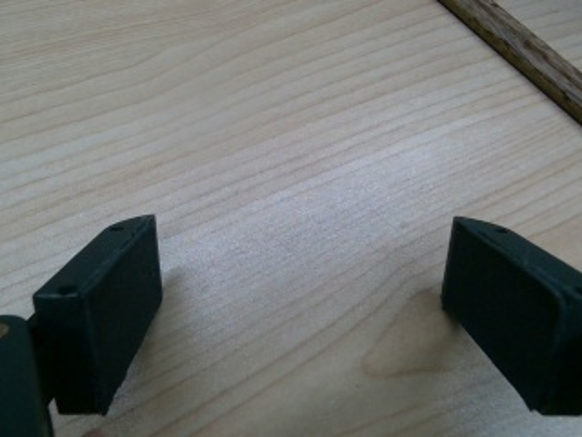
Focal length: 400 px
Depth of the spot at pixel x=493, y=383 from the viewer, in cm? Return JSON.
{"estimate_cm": 10}
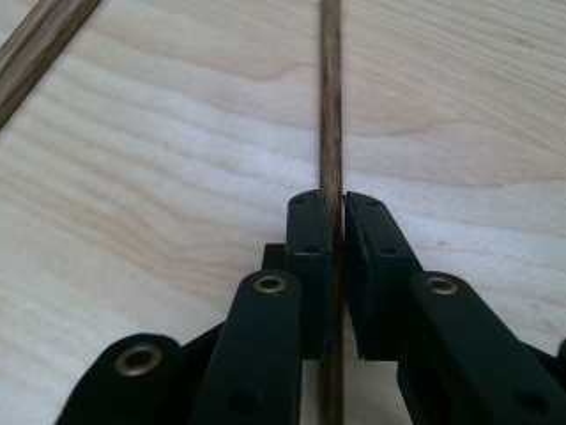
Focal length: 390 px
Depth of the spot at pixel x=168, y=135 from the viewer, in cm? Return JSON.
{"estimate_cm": 13}
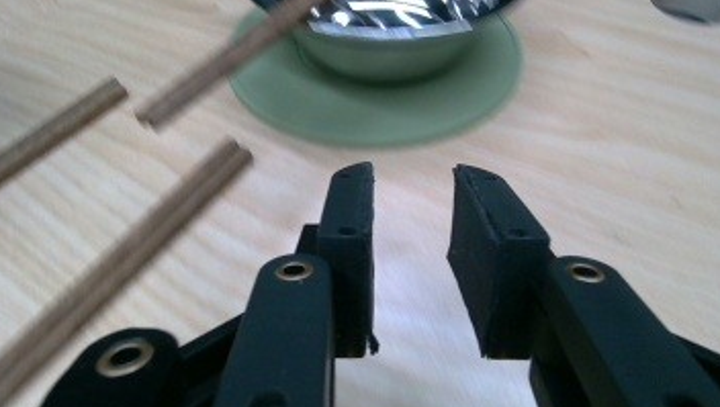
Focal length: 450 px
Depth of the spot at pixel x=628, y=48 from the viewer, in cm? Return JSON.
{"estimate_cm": 24}
